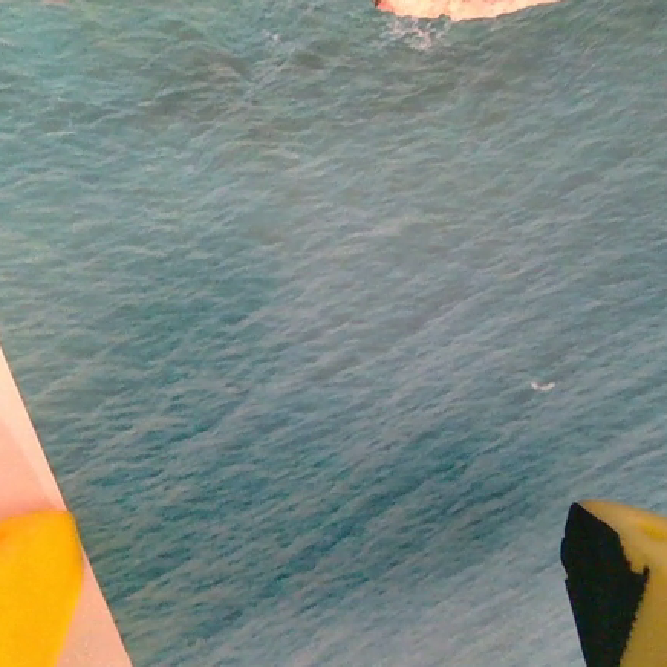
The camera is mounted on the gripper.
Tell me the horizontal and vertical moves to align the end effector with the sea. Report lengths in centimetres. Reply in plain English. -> The horizontal and vertical correction to target the sea is 0.4 cm right and 3.1 cm up.
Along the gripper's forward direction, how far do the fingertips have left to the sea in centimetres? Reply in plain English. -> Projected onto the approach axis, the distance from the fingertips to the sea comes to 2.5 cm.
